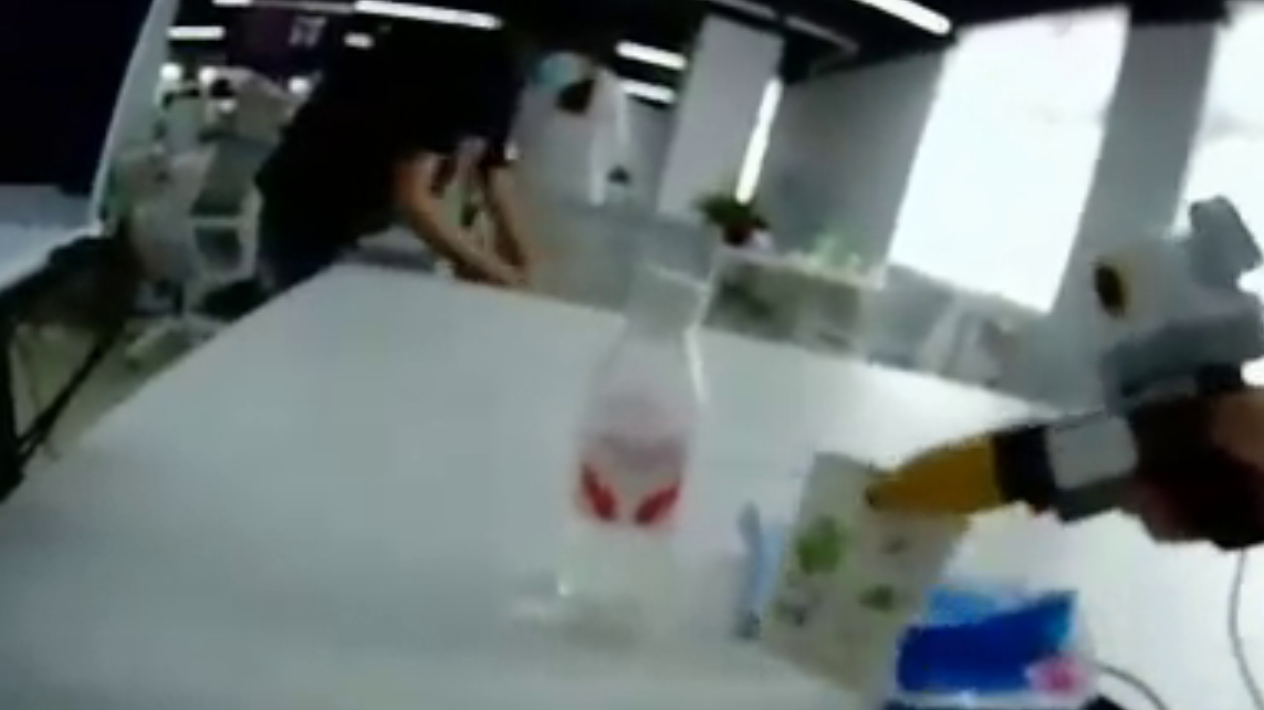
<question>How wide must the gripper open to fit around the bottle? Report lengths in centimeters.</question>
<answer>5.0</answer>
<question>Estimate the distance from the camera to the bottle. Report lengths in centimeters.</question>
<answer>31.0</answer>
